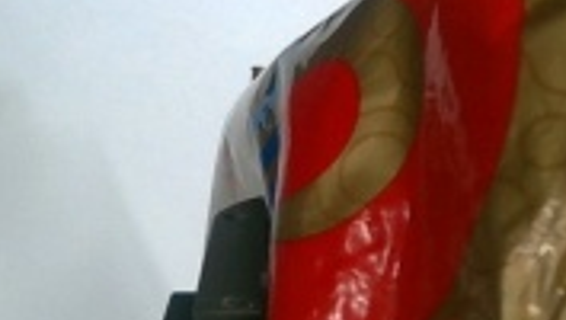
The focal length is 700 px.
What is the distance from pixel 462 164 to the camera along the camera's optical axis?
6.4cm

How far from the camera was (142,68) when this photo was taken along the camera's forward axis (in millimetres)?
406

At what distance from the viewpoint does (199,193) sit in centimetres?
36.4

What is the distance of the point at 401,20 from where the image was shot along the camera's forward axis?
7.3 centimetres

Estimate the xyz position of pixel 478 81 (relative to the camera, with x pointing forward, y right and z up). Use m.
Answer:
(0.063, 0.018, 0.007)

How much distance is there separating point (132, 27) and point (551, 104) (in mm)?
390

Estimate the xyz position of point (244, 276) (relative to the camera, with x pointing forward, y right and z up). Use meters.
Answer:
(0.096, -0.005, -0.016)

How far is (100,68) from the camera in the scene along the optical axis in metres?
0.402

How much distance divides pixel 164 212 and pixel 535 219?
1.018 ft

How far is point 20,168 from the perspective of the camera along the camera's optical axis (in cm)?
35.7

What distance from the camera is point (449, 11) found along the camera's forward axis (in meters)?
0.068

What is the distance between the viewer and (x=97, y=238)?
340 mm

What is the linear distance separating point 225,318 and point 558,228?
1.86 inches

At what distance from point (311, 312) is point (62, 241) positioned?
11.39 inches

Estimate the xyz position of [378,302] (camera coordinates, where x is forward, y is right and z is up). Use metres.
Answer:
(0.069, 0.010, -0.014)

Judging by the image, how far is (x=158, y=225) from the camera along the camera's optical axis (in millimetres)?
350

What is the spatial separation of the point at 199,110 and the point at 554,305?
0.350 m
